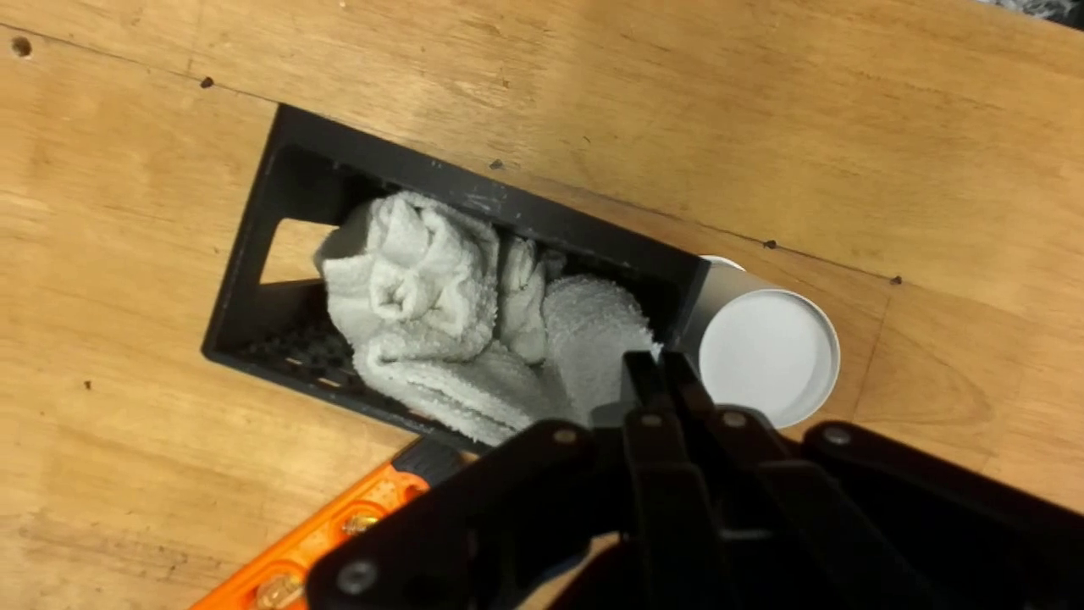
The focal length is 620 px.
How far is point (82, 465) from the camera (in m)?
0.319
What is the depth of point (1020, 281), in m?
0.320
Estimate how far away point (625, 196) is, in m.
0.314
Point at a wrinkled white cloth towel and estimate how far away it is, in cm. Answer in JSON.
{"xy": [408, 259], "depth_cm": 20.7}
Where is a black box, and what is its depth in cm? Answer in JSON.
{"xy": [314, 142], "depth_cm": 17.5}
